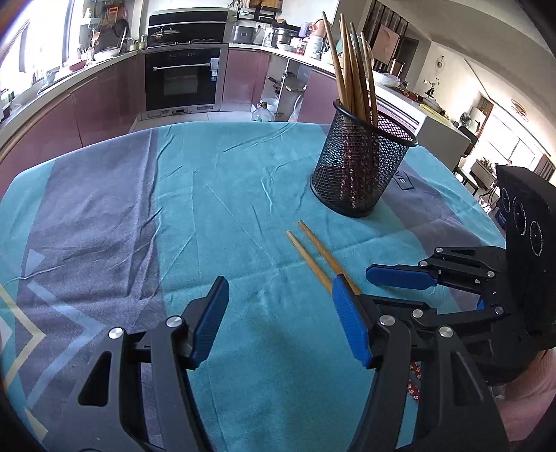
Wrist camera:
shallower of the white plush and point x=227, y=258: Not visible.
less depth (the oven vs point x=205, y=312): Point x=205, y=312.
